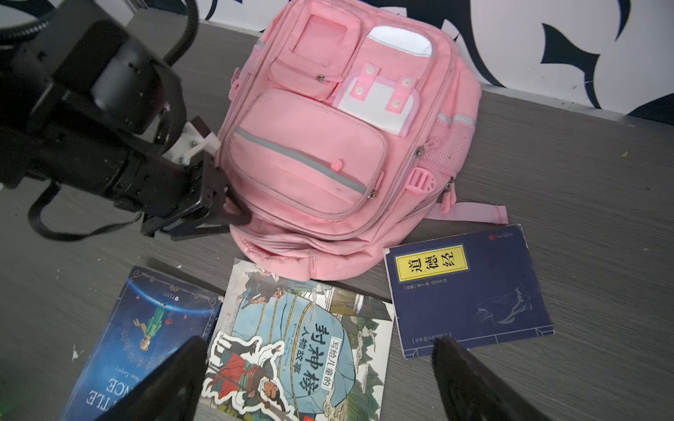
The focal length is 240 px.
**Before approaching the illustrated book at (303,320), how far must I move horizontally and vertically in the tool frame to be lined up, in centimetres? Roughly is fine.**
left by 4, down by 18

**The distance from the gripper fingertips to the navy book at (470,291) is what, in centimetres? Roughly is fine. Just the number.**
27

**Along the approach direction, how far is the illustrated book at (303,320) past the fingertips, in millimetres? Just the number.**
163

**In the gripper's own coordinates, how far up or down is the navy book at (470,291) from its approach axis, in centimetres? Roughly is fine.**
down by 13

